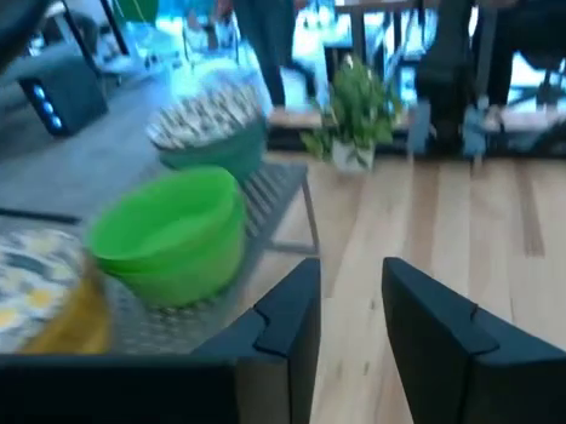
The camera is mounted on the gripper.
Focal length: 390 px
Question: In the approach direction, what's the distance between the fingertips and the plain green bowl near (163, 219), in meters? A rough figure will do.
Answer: 0.22 m

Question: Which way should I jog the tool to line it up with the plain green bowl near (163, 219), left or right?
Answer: Left

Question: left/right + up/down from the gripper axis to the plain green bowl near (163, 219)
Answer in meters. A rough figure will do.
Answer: Left by 0.15 m; down by 0.07 m

